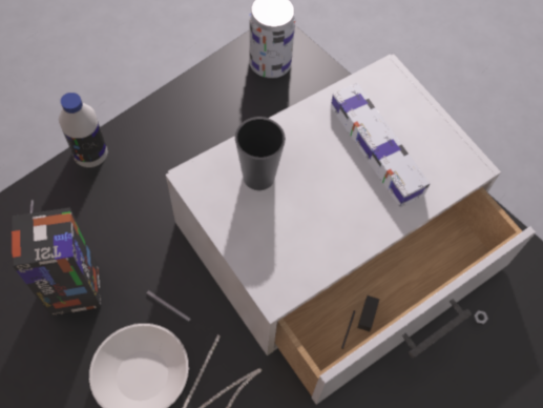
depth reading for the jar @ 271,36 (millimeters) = 1196
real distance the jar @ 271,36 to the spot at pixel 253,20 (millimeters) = 40
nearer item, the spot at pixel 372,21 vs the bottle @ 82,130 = bottle @ 82,130
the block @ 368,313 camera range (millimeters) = 1062
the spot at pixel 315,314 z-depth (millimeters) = 1081
